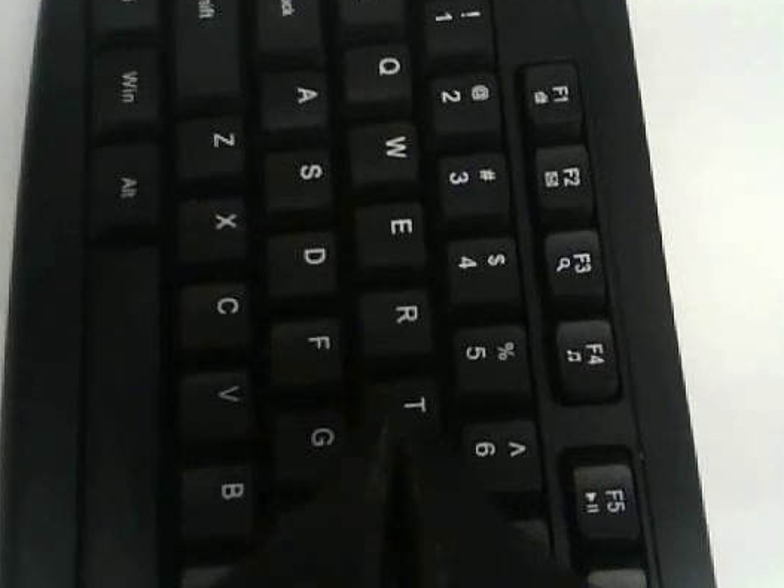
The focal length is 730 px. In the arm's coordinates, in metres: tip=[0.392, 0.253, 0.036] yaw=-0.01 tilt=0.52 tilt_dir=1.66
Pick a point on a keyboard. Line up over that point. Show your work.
Keyboard: pixel (314, 203)
Spot straight below the gripper: (399, 499)
Error right in the image ~ -0.020 m
Error up in the image ~ 0.061 m
Image right, in the arm's axes = (cos(yaw), sin(yaw)) = (cos(-0.01), sin(-0.01)) = (1.000, -0.010)
Image up, in the arm's axes = (-sin(yaw), cos(yaw)) = (0.010, 1.000)
Move = error right * image right + error up * image up = -0.020 * (1.000, -0.010) + 0.061 * (0.010, 1.000) = (-0.019, 0.061) m
Target = tip + move = (0.392, 0.253) + (-0.019, 0.061) = (0.373, 0.314) m
Distance to move = sqrt((-0.019)**2 + 0.061**2) = 0.064 m
Lined up already (within 0.02 m)? 0.064 >= 0.02, so no
